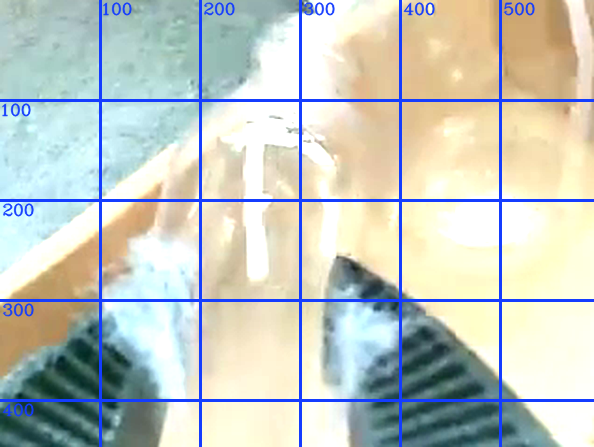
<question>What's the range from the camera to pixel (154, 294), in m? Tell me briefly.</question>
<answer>Looks like 0.110 m.</answer>
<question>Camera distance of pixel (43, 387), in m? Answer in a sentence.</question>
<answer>Its depth is about 0.101 m.</answer>
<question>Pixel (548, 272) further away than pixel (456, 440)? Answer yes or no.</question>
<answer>yes</answer>
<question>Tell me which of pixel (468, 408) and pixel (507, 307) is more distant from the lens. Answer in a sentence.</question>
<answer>Pixel (507, 307) is further.</answer>
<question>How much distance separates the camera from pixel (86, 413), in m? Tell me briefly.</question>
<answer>Around 0.100 m.</answer>
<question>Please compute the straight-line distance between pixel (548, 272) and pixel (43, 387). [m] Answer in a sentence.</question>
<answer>The distance is about 0.106 m.</answer>
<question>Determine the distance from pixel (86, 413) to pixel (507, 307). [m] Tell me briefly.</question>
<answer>approx 0.094 m</answer>
